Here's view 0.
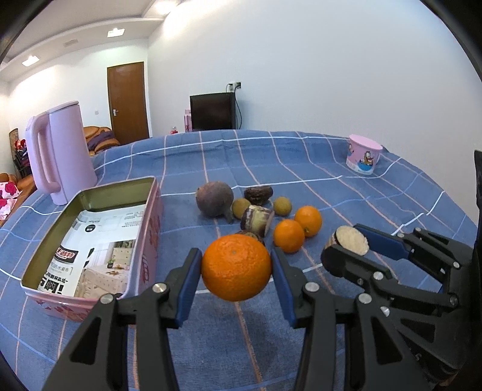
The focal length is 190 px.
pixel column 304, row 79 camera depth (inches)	39.8
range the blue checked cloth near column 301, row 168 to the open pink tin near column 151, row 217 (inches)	13.0
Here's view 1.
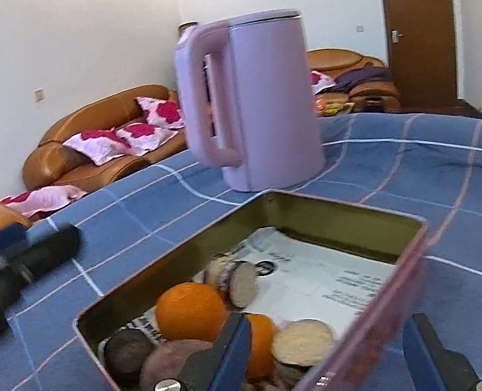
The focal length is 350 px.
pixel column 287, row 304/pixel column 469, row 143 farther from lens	pixel column 469, row 143
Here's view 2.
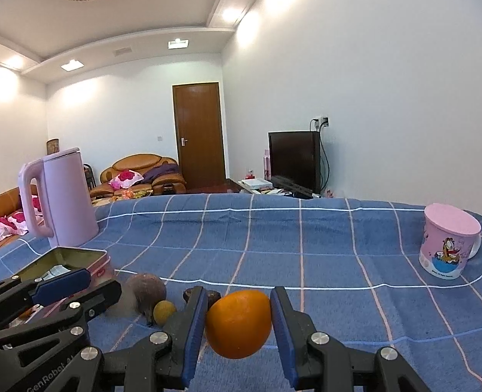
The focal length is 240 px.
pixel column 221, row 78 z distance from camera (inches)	165.6
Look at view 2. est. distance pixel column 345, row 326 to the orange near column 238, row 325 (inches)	6.1
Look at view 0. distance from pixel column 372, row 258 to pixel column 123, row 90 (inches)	178.9
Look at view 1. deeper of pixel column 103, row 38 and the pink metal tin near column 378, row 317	pixel column 103, row 38
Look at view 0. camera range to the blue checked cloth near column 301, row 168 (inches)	15.4
